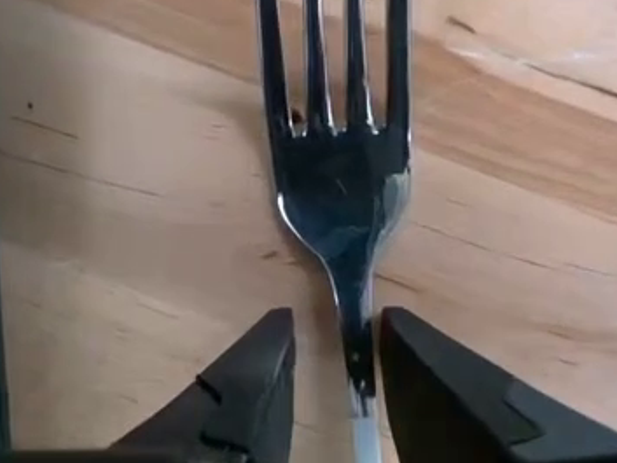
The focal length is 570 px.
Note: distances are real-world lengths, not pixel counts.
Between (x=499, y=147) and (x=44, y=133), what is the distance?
3.14 inches

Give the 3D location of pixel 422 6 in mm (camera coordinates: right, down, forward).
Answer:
(19, -38, 95)

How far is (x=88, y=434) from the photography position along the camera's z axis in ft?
0.351

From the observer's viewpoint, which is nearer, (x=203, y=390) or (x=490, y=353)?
(x=203, y=390)

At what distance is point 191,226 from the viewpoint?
10.1 centimetres

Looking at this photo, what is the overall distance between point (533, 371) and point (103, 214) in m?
0.084

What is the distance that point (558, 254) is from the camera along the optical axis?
103 millimetres

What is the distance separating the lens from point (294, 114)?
0.094 meters

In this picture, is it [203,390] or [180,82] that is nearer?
[203,390]

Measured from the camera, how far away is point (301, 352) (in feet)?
0.345

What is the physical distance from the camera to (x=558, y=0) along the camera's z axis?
9.6 centimetres

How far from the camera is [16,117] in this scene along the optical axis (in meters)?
0.097

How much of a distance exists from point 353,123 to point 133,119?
0.125 ft

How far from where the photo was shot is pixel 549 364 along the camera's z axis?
0.107 metres

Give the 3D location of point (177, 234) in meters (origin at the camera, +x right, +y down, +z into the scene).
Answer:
(-0.024, 0.001, 0.101)

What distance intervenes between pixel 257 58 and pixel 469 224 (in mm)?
47

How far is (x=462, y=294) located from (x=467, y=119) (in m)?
0.031

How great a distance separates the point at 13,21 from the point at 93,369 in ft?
0.209

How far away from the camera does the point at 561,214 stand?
0.335 ft

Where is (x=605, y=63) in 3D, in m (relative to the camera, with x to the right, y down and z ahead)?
(0.051, -0.029, 0.098)
